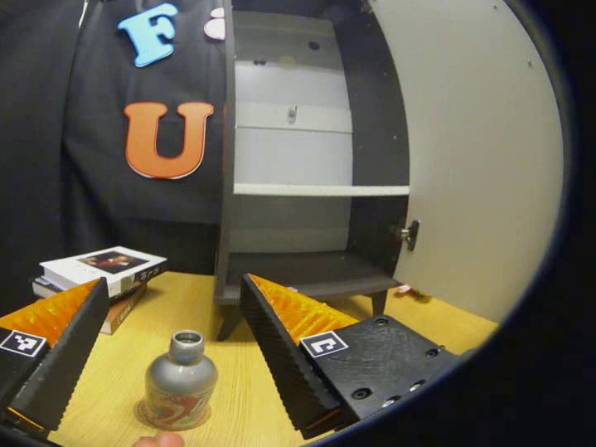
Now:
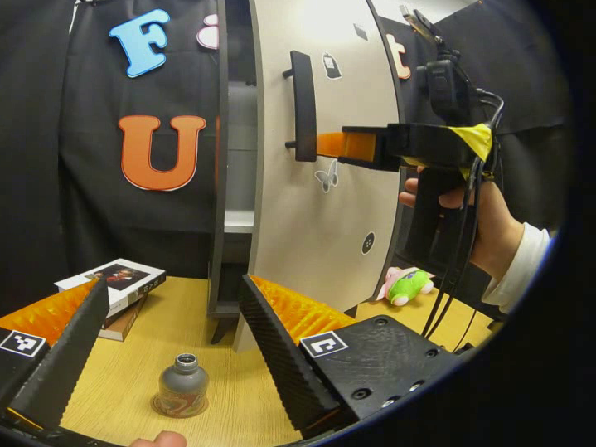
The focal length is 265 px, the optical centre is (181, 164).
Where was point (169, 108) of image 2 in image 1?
[176, 95]
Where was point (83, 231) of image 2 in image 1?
[81, 219]
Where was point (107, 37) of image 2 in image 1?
[116, 30]
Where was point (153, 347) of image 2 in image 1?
[150, 343]
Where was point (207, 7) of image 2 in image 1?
[214, 2]
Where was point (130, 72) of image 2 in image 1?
[138, 62]
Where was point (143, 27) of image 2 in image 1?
[152, 20]
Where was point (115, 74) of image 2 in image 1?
[123, 64]
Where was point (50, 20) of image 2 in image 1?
[62, 11]
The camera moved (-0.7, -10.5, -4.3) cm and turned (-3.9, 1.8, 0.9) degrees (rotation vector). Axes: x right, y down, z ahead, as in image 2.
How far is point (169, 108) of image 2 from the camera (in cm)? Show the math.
In image 1: (176, 95)
Lens distortion: too large to triangulate
Depth by eye ≈ 89.3 cm
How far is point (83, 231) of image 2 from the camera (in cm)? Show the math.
In image 1: (81, 219)
Lens distortion: too large to triangulate
Depth by eye ≈ 89.6 cm
